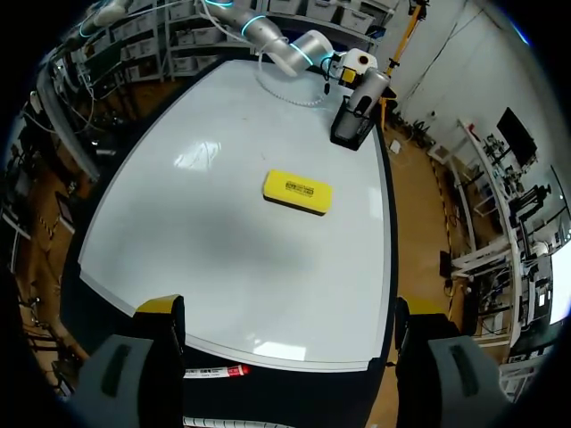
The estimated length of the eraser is 11.2 centimeters.
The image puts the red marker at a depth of 18.0 centimeters.
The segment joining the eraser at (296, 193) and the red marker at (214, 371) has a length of 29.9 centimeters.
